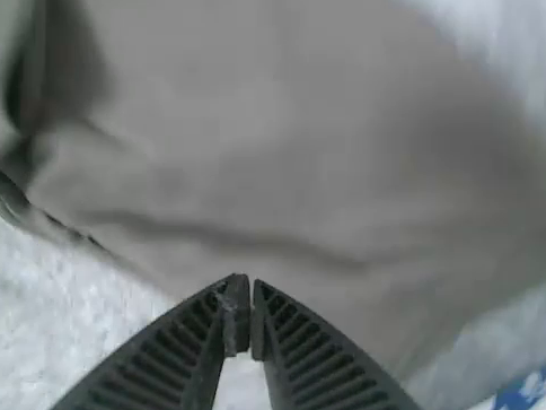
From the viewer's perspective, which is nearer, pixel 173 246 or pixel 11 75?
pixel 11 75

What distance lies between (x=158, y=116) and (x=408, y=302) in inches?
5.28

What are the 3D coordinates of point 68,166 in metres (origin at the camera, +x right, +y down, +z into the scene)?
(-0.082, -0.015, 0.206)

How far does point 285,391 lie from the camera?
9.1 cm

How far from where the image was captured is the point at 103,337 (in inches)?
9.30

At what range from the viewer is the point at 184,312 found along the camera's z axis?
0.114 m

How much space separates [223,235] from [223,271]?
17 mm

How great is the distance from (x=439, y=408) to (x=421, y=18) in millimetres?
182

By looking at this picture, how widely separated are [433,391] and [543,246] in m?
0.087

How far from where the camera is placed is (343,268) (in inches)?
8.73

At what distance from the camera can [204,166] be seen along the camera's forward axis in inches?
8.09

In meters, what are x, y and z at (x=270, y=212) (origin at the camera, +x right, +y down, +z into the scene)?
(-0.001, 0.003, 0.212)

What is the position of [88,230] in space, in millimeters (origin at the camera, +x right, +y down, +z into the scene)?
(-78, 11, 216)

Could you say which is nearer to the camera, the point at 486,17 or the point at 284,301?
the point at 284,301

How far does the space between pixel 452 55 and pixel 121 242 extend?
0.153 meters

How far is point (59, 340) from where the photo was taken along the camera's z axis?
0.237 metres

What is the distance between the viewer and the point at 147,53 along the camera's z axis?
19.1 cm

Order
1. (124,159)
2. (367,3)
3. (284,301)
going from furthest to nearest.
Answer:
(124,159)
(367,3)
(284,301)

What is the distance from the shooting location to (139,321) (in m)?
0.233

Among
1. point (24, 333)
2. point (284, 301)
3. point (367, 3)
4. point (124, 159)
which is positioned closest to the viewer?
point (284, 301)

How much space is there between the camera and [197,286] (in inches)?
8.89

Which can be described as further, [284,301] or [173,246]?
[173,246]

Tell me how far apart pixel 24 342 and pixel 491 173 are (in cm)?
22.0
